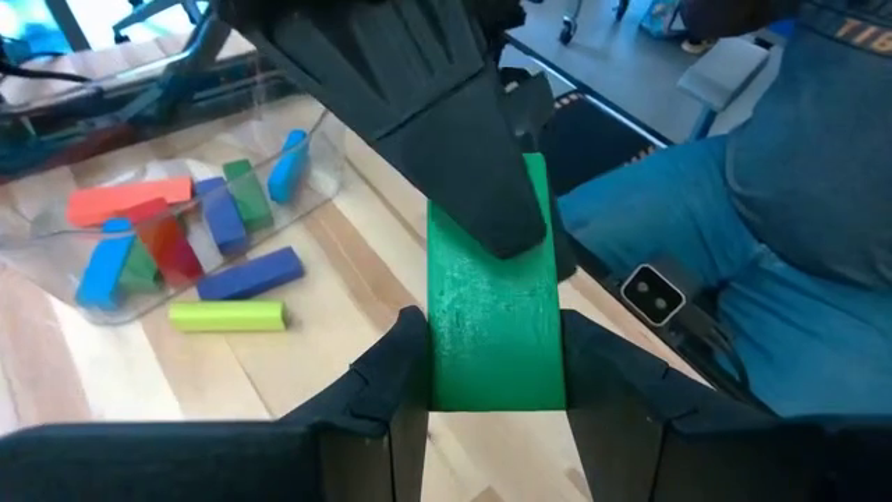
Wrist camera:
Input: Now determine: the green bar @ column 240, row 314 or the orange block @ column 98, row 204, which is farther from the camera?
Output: orange block
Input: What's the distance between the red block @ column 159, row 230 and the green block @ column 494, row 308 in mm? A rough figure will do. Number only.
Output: 296
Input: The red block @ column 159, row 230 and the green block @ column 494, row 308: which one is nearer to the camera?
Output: green block
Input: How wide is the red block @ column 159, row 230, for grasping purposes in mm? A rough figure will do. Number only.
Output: 27
